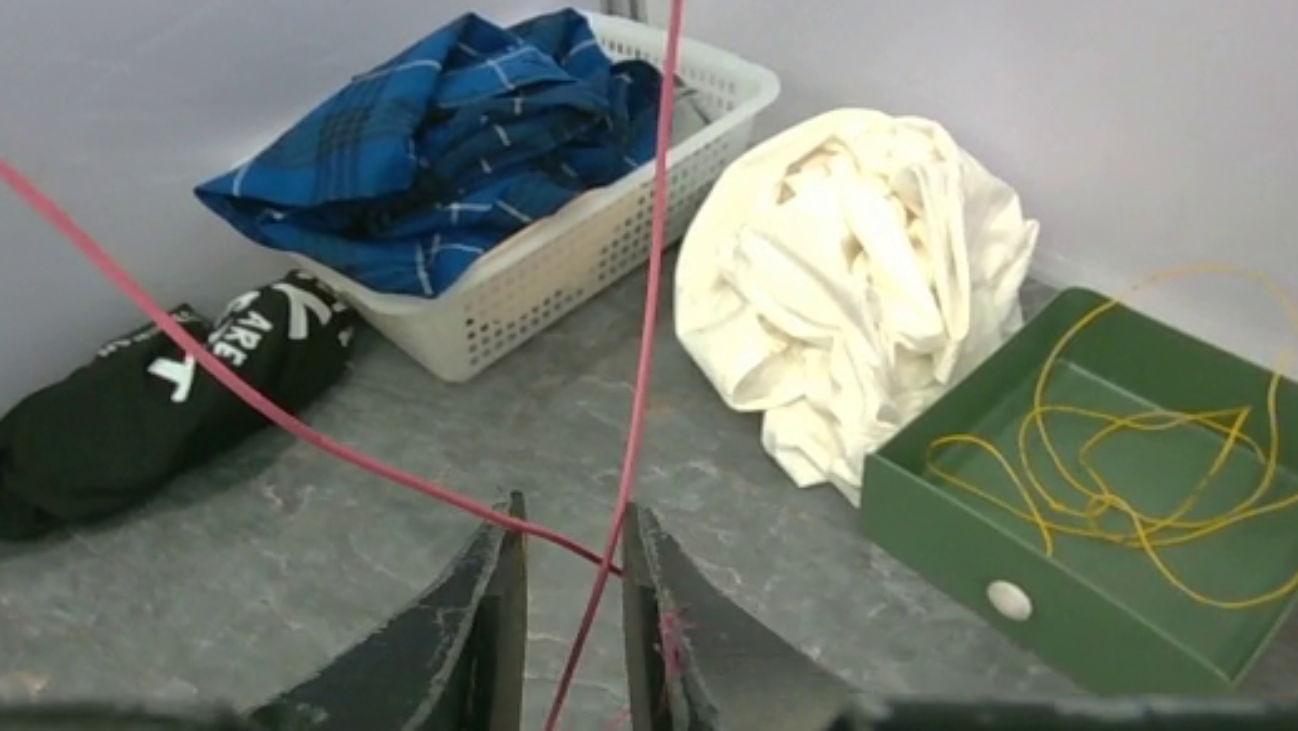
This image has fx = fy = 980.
For the blue cloth, the width is 126mm.
When the green tray and the blue cloth are compared by distance to the camera, the closer is the green tray.
